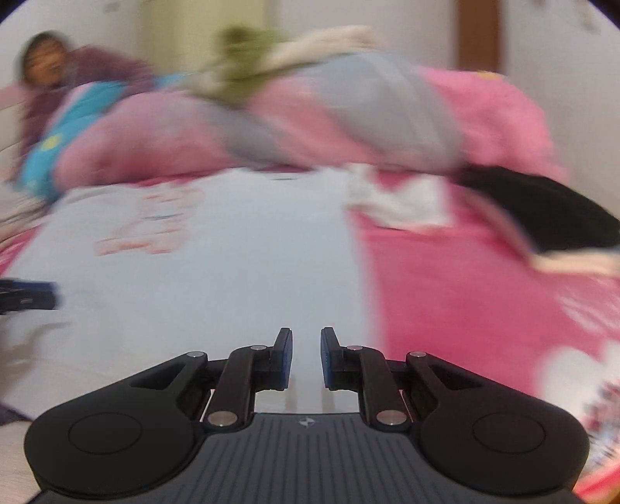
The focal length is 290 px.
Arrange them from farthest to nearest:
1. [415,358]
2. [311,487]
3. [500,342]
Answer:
[500,342] > [415,358] > [311,487]

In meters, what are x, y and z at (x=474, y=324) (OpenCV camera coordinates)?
(0.121, 0.042, 0.182)

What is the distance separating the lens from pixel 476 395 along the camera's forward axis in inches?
2.38

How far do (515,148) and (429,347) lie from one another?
0.593 metres

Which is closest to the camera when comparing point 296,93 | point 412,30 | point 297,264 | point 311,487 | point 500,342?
point 311,487

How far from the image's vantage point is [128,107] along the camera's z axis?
52.5 cm

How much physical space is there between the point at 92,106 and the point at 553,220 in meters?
1.132

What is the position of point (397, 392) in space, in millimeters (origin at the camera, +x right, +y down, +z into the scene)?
(24, 33, 69)

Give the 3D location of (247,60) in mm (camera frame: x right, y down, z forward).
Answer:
(-115, -403, 457)

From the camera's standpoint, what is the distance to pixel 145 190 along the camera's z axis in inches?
16.99

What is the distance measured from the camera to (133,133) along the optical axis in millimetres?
530

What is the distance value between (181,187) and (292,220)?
0.726 feet

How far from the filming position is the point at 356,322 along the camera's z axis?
0.620ft

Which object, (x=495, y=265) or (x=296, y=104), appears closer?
(x=495, y=265)

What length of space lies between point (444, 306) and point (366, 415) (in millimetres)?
166

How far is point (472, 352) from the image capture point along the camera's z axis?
0.162 meters

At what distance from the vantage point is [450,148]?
0.534 metres

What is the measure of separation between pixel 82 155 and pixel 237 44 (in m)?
0.464

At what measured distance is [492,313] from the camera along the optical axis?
0.190 meters

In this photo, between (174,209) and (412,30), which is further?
(412,30)

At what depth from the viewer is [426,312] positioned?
0.196 m

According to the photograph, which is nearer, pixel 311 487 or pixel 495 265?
pixel 311 487

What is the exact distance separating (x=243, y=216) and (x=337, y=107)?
12.80 inches
